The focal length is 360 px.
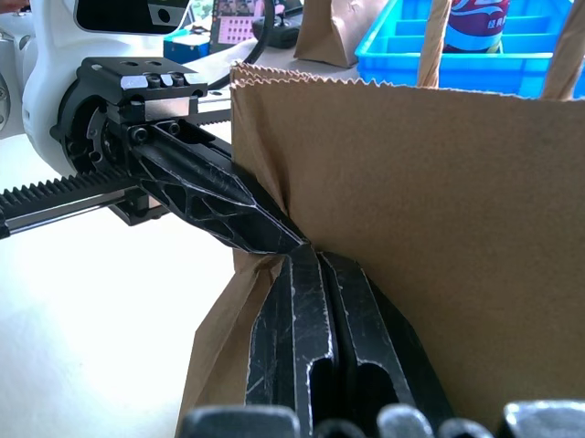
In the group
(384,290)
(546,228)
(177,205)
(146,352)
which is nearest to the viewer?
(546,228)

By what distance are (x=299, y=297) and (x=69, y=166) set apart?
0.124 meters

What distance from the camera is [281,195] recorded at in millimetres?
102

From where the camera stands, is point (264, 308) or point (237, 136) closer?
point (264, 308)

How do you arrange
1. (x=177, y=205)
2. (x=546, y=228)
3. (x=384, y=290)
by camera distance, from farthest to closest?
(x=177, y=205) > (x=384, y=290) > (x=546, y=228)

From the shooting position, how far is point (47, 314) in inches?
9.06

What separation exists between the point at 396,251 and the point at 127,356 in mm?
180

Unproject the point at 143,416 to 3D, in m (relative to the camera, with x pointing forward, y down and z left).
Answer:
(0.174, 0.096, 0.070)

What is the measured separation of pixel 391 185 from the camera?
0.250 feet

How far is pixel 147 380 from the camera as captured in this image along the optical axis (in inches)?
7.42

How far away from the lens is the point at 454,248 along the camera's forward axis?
0.241 feet

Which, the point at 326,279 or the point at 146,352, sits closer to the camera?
the point at 326,279

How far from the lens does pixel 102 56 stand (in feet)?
0.454

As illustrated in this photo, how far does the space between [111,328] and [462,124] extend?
222mm

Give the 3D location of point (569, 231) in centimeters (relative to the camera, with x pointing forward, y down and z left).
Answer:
(6.1, 0.2, -4.8)

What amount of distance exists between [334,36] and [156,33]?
0.443 metres

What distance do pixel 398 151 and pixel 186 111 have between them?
0.293 feet

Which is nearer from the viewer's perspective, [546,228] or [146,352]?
[546,228]

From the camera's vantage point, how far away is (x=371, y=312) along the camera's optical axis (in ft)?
0.227

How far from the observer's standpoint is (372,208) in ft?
0.265

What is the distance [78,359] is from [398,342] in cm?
20.4

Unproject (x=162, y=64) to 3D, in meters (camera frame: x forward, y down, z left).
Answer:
(0.134, -0.058, 0.047)

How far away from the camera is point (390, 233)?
0.080 metres
